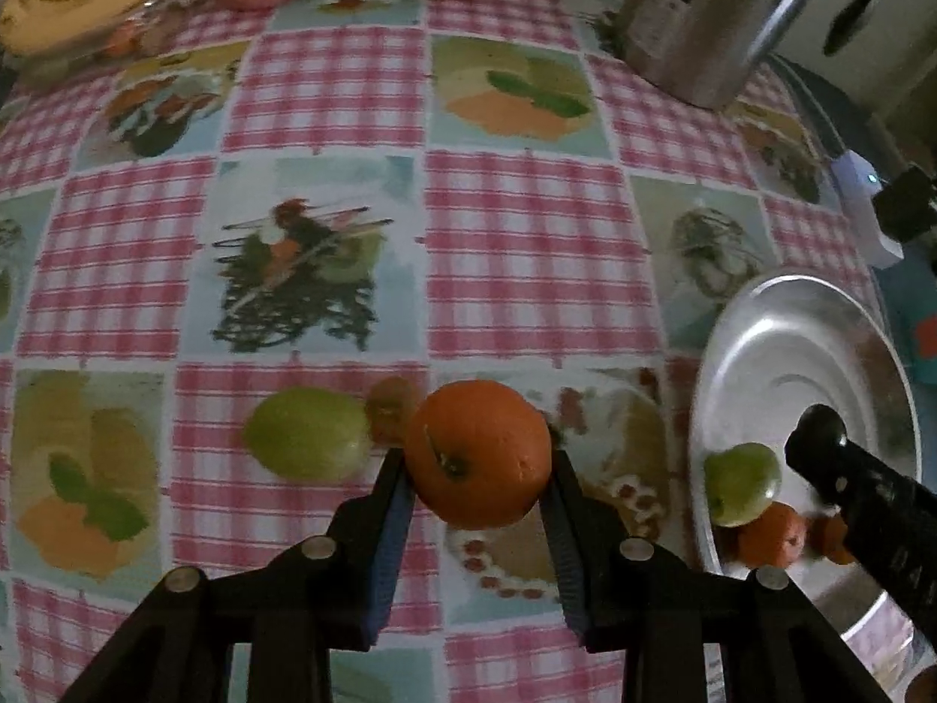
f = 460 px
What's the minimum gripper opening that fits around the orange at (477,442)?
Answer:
approx. 3.3 cm
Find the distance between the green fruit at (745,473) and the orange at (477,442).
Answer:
approx. 15.6 cm
